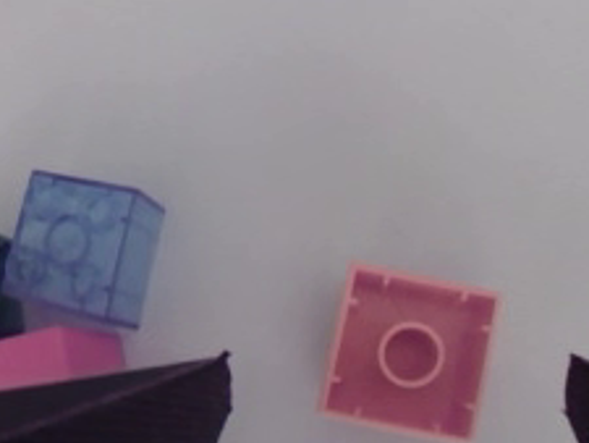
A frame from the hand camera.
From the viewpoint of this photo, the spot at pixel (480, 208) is 14.1 cm away.
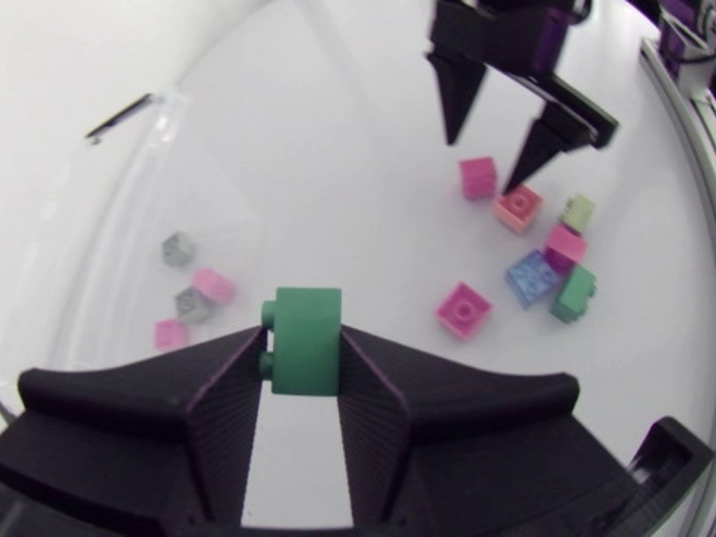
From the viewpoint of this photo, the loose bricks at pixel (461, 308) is 24.1 cm away.
